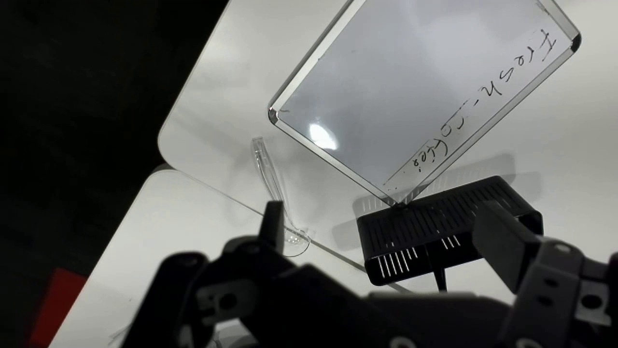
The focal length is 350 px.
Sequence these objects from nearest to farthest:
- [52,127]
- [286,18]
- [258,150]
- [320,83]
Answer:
[286,18] < [320,83] < [258,150] < [52,127]

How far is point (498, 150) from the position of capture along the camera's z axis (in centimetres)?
57.5

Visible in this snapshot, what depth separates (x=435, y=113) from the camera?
1.761 feet

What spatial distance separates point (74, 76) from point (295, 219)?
113.6cm

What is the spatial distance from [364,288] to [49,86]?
1.317 metres

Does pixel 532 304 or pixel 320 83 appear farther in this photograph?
pixel 320 83

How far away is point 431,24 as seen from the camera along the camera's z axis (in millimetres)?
471

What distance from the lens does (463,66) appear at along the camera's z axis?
50.2cm

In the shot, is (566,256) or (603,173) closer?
(566,256)

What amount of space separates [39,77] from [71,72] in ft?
0.373

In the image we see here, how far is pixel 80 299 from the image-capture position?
0.711 metres

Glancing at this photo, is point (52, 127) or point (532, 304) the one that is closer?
point (532, 304)

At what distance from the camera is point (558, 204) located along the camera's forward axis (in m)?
0.633

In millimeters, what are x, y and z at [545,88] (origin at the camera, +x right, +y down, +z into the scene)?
(345, -128, 523)

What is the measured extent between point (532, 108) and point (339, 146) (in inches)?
11.75

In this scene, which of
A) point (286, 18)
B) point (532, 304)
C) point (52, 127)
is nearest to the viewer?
point (532, 304)

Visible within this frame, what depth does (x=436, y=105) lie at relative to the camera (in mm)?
530

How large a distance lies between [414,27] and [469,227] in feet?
0.943

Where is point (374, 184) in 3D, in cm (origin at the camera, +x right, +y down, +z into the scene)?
(10.6, 1.7, 59.9)

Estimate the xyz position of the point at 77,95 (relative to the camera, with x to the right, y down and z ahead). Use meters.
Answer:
(-0.867, -0.292, 1.311)

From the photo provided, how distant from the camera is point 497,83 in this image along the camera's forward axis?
516 mm

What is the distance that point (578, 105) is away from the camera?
0.539 meters

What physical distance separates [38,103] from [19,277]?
3.027 ft
